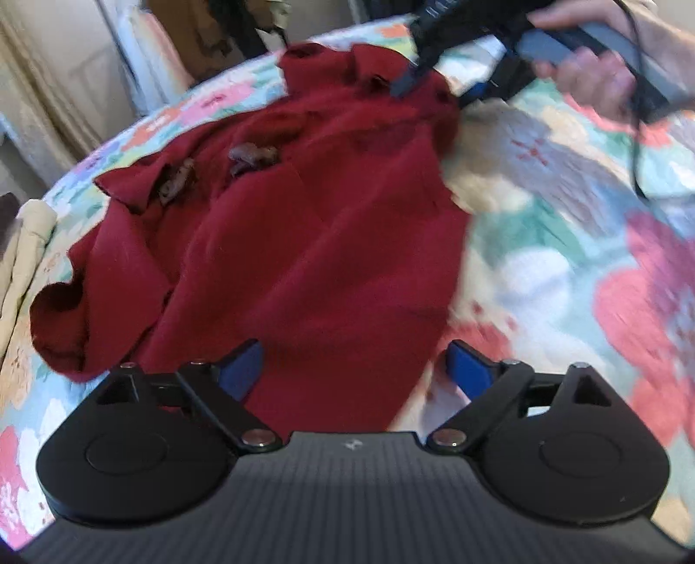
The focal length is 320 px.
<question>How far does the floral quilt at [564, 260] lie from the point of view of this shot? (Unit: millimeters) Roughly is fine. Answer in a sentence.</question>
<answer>It's 154 millimeters away.</answer>
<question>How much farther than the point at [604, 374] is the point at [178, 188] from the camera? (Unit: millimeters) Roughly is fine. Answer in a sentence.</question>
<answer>The point at [178, 188] is farther by 139 millimeters.</answer>
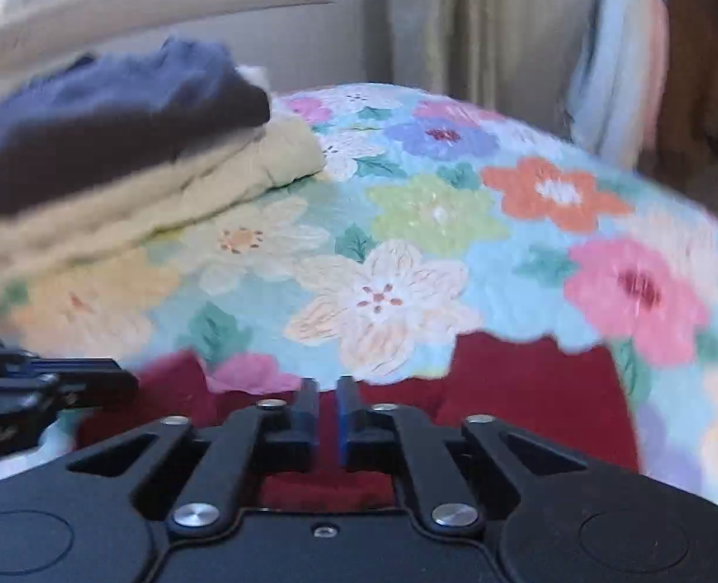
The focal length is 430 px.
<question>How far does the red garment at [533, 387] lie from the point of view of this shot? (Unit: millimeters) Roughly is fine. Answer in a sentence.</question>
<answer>It's 251 millimeters away.</answer>
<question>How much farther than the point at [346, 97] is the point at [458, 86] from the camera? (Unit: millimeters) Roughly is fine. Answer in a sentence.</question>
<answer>The point at [458, 86] is farther by 370 millimeters.</answer>
